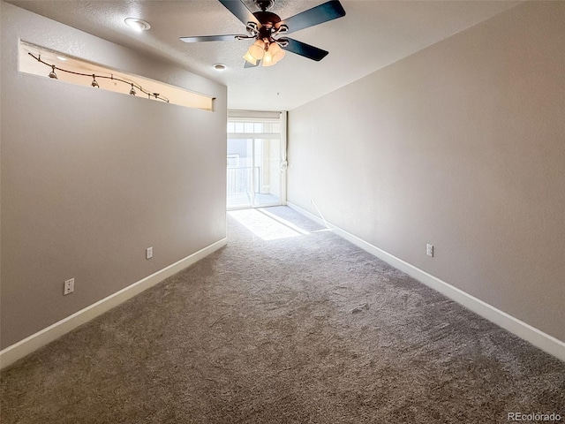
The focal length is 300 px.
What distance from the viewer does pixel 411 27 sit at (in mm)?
2545

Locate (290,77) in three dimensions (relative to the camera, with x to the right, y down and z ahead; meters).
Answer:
(0.11, -1.83, 4.08)

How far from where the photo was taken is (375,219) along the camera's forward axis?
4.17 meters

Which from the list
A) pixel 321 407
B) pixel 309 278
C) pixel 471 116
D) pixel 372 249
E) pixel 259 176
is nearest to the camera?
pixel 321 407

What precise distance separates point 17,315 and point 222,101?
11.1ft

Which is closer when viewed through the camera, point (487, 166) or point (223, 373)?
point (223, 373)

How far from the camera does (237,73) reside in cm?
378

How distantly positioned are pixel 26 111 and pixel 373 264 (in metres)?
3.73

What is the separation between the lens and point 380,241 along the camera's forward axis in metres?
4.08

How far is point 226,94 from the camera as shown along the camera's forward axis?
14.5 feet

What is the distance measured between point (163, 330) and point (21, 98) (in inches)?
77.2

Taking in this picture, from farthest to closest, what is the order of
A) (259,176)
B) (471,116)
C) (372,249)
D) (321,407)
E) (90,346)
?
1. (259,176)
2. (372,249)
3. (471,116)
4. (90,346)
5. (321,407)

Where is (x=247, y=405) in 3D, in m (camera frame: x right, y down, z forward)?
(-0.20, 1.10, 1.69)

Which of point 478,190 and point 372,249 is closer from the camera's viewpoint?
point 478,190

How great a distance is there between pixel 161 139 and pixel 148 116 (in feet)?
0.90

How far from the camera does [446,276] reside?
9.98 feet

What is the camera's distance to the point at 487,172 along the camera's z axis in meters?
2.54

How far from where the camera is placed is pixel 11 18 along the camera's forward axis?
1.98m

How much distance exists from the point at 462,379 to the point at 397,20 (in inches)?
104

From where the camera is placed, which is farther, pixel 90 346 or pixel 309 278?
pixel 309 278

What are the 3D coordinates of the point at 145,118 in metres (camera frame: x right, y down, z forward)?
(-1.39, -0.94, 3.04)

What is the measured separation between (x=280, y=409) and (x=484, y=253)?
2.15 meters

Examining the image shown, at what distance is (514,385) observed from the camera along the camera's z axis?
6.06ft
